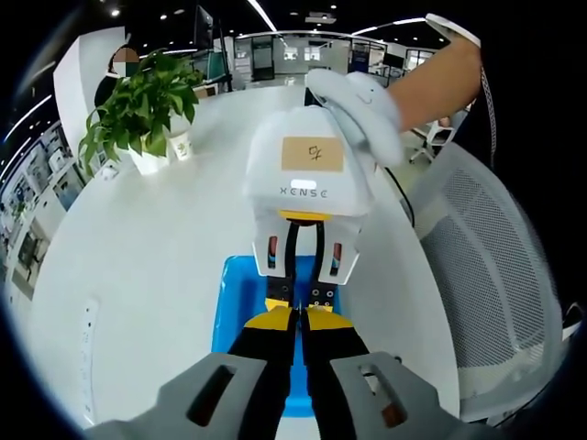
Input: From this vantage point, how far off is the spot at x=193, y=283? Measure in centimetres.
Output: 23.6 centimeters.
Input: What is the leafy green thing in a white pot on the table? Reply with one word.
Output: Plant
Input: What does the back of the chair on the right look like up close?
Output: A fine grey mesh
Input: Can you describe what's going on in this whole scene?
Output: A gloved hand holds a white gripper device over a blue tray on a white table, with its fingertips close to those of the gripper at the bottom of the view. A leafy potted plant stands on the table, and a mesh-backed chair is on the right. Behind them is an open office with a dark ceiling and bright strip lights.
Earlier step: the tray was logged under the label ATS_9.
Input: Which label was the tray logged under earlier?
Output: ATS_9
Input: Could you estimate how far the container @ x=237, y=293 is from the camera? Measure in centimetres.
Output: 21.6 centimeters.
